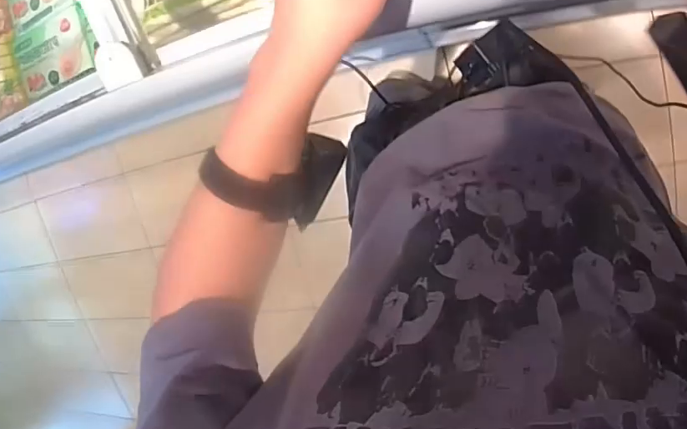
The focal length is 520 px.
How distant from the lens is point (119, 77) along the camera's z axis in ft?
1.696

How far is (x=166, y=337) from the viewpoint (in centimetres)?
33.6

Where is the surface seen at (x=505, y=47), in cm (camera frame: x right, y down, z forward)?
(21.4, -21.7, 62.4)

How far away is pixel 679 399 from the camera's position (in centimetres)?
17.3

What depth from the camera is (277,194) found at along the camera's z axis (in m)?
0.355

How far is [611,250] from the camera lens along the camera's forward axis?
28.0cm

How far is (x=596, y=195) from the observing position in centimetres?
34.8

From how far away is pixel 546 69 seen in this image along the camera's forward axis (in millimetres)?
584

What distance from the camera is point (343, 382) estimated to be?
266 millimetres

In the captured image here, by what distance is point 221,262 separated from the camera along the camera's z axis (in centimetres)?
34.9

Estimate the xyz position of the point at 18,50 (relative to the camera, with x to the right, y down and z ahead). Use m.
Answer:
(-0.733, -0.376, 0.953)
